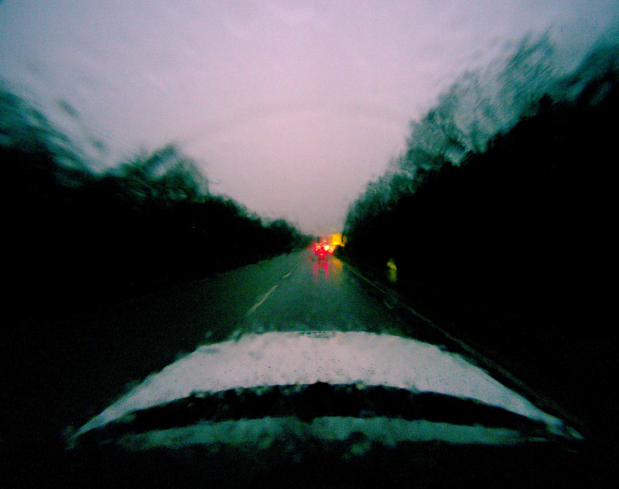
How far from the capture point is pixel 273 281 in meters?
9.98

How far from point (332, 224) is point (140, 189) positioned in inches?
1764

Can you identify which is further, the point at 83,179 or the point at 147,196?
the point at 147,196

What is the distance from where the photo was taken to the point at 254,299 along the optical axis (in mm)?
6643

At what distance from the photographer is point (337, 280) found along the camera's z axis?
57116mm

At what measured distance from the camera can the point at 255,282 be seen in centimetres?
977

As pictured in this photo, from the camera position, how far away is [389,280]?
30.0ft

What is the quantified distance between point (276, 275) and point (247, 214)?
24.3 m

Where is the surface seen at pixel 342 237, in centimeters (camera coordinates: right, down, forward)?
(720, -148, 5752)

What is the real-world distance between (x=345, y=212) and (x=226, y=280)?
160 ft

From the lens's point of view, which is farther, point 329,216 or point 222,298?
point 329,216

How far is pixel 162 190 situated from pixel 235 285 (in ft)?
38.9

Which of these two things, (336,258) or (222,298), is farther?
(336,258)

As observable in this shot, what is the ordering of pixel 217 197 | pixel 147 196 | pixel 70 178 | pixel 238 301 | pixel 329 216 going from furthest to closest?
1. pixel 329 216
2. pixel 217 197
3. pixel 147 196
4. pixel 70 178
5. pixel 238 301

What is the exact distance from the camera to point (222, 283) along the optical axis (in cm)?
957

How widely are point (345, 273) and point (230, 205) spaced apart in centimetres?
3531

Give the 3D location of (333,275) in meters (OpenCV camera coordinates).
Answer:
(4.77, 8.01, 57.39)

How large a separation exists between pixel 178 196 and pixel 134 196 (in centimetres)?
479

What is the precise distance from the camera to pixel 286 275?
11.8 metres

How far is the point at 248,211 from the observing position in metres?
35.9

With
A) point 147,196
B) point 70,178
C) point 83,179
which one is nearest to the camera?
point 70,178

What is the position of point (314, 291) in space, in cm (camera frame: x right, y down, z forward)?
(1, 157, 764)

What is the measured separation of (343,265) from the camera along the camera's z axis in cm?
5742
